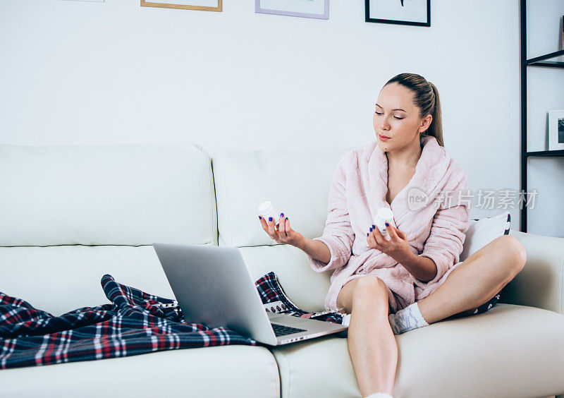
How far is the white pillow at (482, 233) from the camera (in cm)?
148.6
